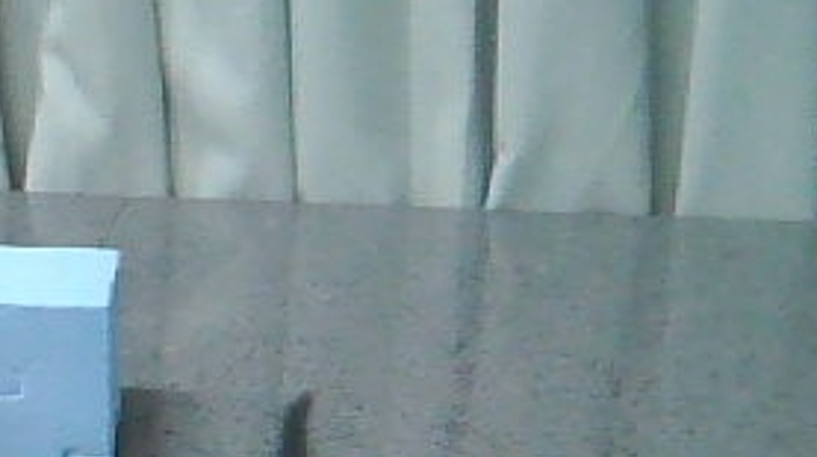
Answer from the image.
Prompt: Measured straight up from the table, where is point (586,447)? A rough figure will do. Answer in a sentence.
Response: Measured up from the table, point (586,447) is at 0 inches.

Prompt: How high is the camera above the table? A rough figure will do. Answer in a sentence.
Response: The camera is 8 inches above the table.

